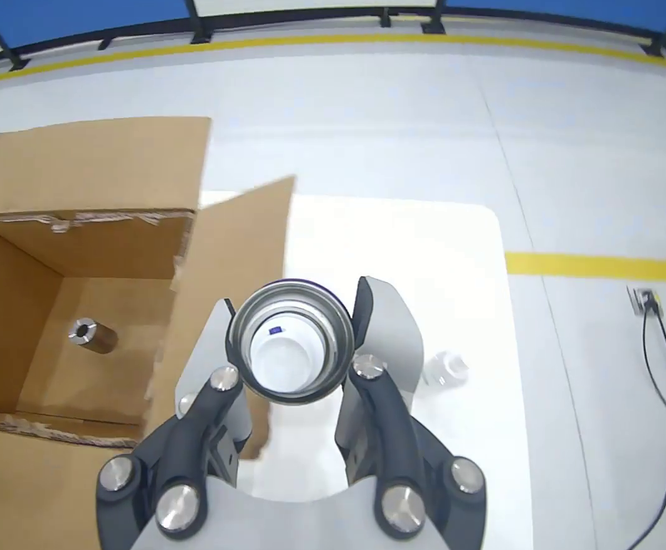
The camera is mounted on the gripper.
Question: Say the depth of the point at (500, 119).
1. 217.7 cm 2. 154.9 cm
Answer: 2

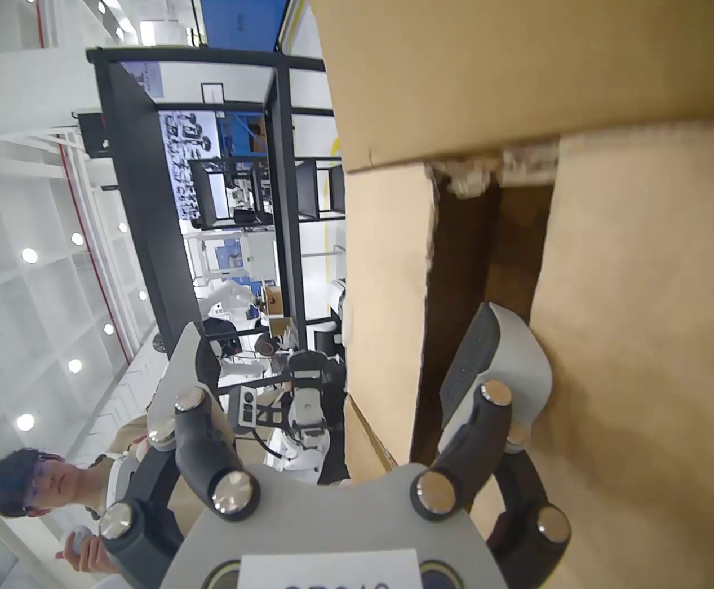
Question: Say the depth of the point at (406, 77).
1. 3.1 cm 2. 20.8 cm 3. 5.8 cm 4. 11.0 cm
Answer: 4

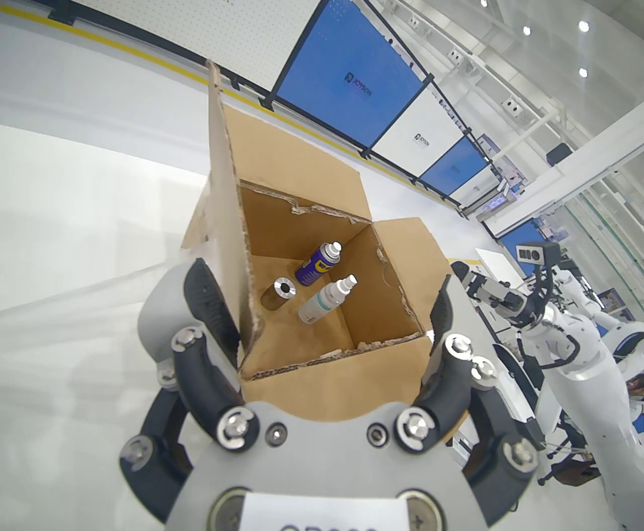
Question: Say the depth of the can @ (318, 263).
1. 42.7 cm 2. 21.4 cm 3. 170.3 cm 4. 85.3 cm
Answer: 1

